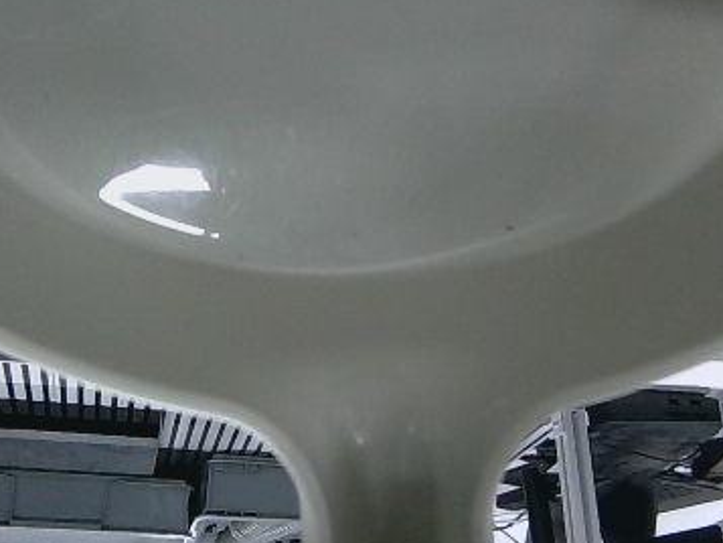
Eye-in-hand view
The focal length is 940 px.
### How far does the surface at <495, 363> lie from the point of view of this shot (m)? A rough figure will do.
Roughly 0.17m

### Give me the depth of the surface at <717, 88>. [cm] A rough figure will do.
Roughly 21cm

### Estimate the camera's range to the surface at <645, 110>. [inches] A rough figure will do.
Roughly 8in

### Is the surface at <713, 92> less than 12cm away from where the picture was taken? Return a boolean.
False

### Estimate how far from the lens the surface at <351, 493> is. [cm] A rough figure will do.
Roughly 15cm

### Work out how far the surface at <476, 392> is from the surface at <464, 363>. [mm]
Roughly 8mm

